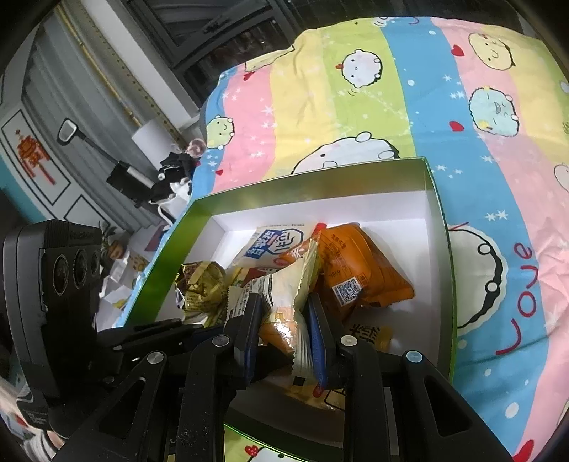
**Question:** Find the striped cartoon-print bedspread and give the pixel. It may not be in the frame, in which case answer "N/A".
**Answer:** (409, 82)

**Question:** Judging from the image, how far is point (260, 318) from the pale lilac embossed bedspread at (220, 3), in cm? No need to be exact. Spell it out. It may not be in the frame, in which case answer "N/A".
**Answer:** N/A

